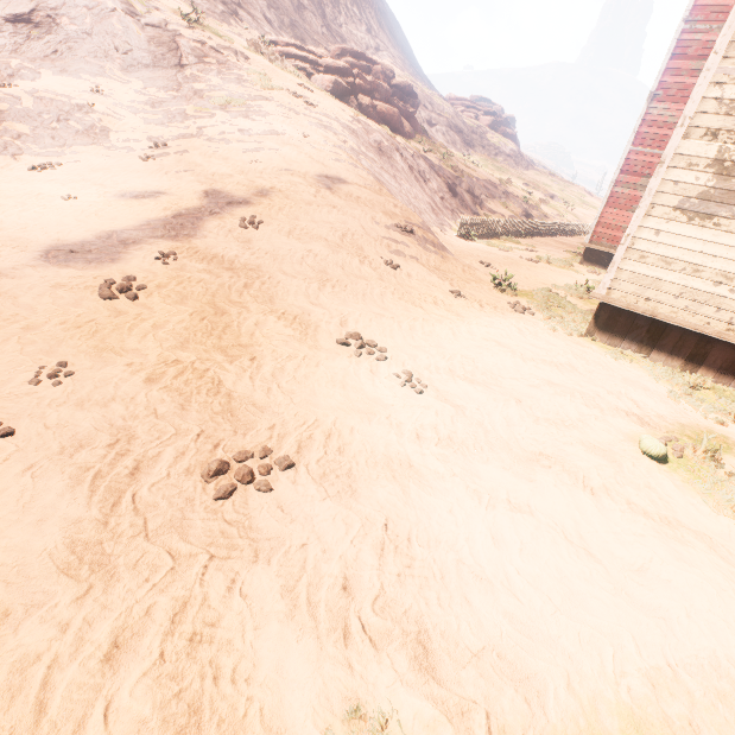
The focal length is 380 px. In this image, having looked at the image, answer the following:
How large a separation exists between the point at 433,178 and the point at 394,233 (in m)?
15.2

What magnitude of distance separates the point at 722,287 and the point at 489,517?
7.14 metres

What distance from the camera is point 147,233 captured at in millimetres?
8171

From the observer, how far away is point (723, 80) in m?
6.24

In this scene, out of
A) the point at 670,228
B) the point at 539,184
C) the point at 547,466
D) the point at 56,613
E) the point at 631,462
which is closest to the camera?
the point at 56,613

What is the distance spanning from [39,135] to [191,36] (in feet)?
33.7

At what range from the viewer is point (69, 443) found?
133 inches

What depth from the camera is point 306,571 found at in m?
2.77

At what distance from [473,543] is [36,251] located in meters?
8.49

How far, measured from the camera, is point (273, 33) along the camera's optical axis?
2975 cm

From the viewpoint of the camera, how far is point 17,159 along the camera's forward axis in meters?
11.4

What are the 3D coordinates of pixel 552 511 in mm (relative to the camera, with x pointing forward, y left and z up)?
(3788, -1855, -1434)

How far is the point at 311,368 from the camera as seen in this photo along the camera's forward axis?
5169mm

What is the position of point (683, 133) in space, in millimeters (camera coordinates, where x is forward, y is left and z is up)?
(6703, -5688, 4212)

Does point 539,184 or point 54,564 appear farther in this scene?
point 539,184

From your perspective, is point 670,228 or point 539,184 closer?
point 670,228

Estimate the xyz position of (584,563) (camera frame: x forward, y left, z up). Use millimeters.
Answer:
(3304, -1897, -1706)

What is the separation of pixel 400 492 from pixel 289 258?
6.29 m

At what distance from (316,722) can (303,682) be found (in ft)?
0.65

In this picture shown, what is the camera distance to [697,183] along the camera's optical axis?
6.80 meters

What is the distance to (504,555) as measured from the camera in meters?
3.25

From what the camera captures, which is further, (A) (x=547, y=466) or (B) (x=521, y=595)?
(A) (x=547, y=466)

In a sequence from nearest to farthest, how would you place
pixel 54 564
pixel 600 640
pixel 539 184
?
pixel 54 564, pixel 600 640, pixel 539 184
